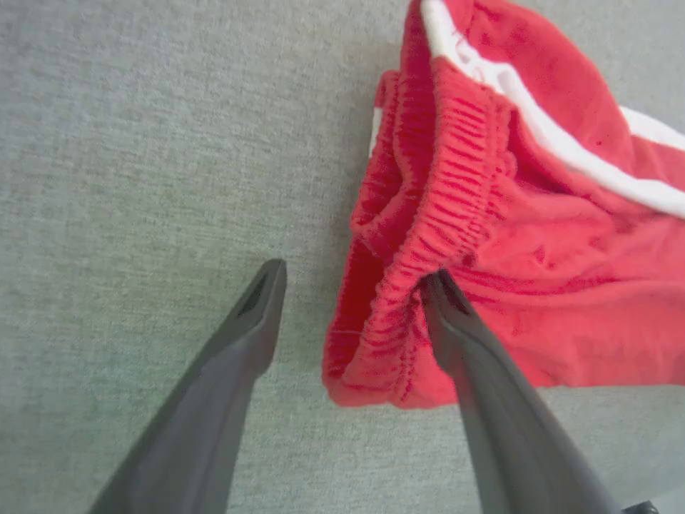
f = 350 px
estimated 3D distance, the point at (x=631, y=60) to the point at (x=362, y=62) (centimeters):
18.1
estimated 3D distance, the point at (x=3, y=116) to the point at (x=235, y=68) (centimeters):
7.0
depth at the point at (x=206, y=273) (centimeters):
11.6
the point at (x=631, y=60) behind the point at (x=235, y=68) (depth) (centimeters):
8.2
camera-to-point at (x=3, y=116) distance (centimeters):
9.4
